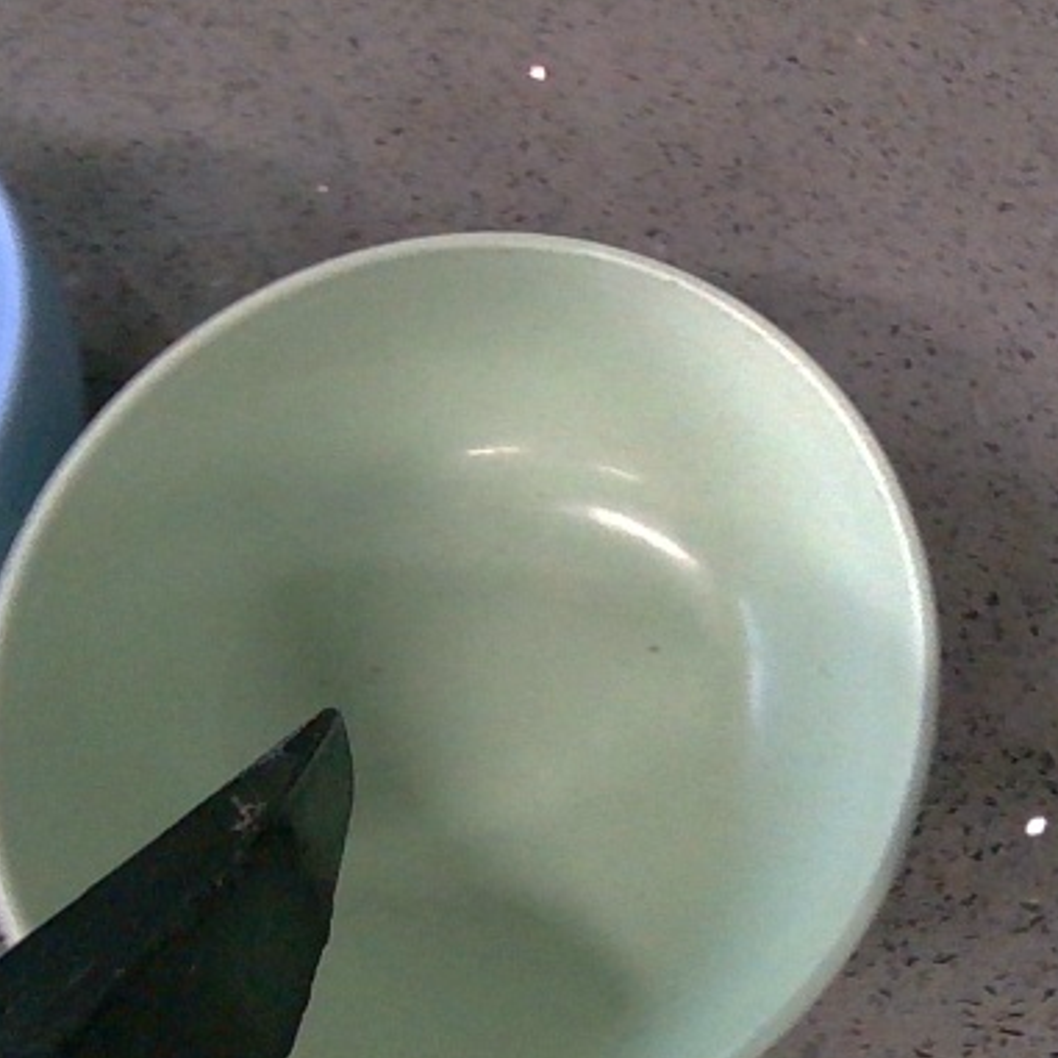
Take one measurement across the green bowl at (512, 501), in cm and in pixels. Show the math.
True size ≈ 13.1 cm
Opposite edges: (108, 410), (829, 976)
Size in pixels = √((829 - 108)² + (976 - 410)²) = 917 px
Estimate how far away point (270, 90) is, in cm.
26.6
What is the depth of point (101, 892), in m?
0.074
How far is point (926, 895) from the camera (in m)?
0.191
